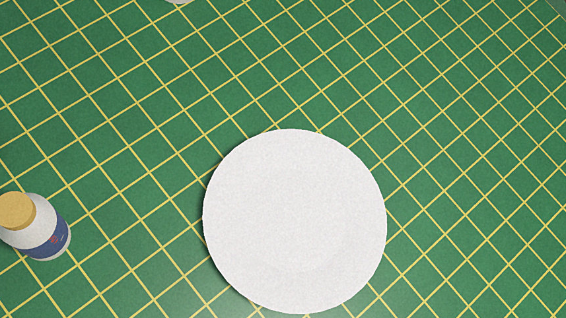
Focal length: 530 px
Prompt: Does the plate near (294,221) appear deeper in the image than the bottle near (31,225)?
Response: yes

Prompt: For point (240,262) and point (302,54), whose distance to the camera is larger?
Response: point (302,54)

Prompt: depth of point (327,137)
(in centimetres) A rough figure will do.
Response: 62

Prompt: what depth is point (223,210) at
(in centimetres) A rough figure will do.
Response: 57

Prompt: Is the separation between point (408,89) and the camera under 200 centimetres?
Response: yes

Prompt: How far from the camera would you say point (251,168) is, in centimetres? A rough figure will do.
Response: 60

